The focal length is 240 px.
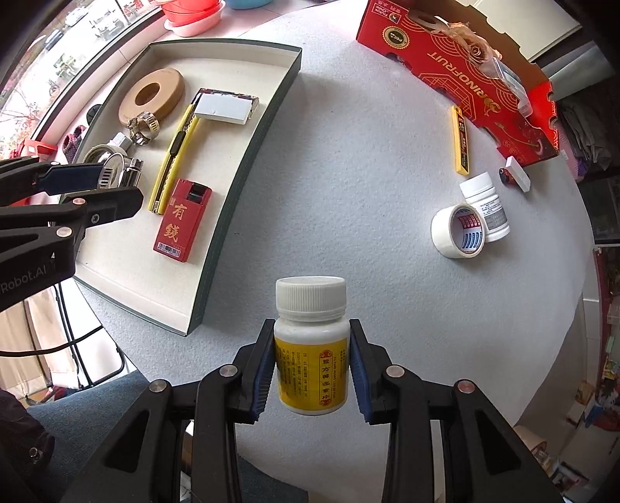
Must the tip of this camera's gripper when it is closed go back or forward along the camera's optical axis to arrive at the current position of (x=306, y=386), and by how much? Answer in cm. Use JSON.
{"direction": "back", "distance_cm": 3.9}

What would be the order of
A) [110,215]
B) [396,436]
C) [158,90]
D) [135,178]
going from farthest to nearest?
1. [158,90]
2. [135,178]
3. [110,215]
4. [396,436]

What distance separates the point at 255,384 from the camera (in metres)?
0.072

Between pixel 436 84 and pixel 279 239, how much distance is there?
27.6 cm

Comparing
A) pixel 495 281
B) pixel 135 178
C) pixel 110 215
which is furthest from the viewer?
pixel 495 281

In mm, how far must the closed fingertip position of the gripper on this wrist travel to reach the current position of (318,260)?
86

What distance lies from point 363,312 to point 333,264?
0.168 feet

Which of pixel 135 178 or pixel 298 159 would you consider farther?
pixel 298 159

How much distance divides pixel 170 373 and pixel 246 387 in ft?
0.599

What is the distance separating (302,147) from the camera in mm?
202

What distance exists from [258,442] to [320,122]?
338 mm

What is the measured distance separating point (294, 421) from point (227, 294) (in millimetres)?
145

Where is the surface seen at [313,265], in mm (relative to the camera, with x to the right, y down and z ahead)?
(1, 1, 205)

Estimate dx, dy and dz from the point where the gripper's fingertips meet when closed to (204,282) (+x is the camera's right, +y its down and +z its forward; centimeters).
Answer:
(-8.5, -2.2, 4.3)

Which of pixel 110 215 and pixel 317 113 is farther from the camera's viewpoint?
pixel 317 113

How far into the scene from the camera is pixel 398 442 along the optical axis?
45 mm

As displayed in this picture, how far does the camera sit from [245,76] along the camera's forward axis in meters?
0.189

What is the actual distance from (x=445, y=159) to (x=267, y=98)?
0.200 m

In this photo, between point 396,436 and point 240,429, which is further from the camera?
point 240,429

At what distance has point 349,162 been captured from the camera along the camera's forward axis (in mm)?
206

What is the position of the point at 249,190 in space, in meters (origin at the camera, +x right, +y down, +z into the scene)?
(-0.055, -0.065, 0.198)

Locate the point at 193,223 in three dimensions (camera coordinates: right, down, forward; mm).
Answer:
(-99, -34, 179)

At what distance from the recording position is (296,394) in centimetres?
9.2

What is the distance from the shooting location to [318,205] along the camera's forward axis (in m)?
0.205

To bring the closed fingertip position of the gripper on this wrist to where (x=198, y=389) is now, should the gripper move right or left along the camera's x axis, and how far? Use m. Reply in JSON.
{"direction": "left", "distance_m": 0.038}

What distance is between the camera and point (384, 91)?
21.1 centimetres

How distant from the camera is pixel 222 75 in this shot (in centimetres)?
18.5
